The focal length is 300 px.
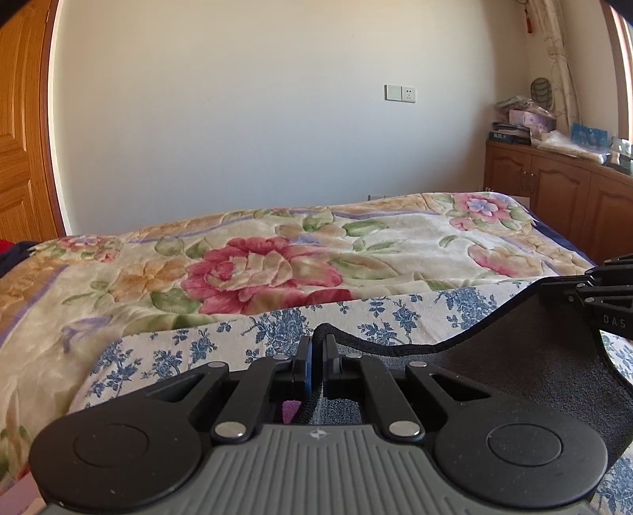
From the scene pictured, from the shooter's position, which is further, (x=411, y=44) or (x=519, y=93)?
(x=519, y=93)

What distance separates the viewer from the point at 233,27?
100.4 centimetres

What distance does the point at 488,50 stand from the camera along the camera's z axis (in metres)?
1.17

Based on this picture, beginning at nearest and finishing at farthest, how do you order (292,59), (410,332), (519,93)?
(410,332)
(292,59)
(519,93)

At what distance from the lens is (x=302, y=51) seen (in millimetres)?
1125

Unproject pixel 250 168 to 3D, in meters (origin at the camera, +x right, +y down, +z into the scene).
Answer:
(-0.335, -0.515, 1.354)

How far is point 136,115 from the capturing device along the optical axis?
1106 mm

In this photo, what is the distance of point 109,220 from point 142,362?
58.64 inches

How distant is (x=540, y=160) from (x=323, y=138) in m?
1.11

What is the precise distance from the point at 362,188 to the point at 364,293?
1.21 m

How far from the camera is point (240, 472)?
46 millimetres

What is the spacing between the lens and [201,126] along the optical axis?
1.21 m

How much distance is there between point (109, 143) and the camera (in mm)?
1131

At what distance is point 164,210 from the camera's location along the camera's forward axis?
1.36 m

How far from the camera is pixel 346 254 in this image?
535 mm

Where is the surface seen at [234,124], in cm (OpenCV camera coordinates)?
(-40.6, -71.9, 124.3)

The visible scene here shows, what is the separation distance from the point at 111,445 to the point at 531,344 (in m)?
0.26

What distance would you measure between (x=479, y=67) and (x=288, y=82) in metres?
1.14

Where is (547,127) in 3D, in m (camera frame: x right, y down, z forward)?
(1.237, -0.794, 1.083)

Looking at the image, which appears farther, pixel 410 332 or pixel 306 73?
pixel 306 73

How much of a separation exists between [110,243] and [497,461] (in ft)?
2.64

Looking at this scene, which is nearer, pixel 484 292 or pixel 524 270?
pixel 484 292

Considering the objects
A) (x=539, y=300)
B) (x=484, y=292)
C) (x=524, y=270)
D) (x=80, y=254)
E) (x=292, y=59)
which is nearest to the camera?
(x=539, y=300)
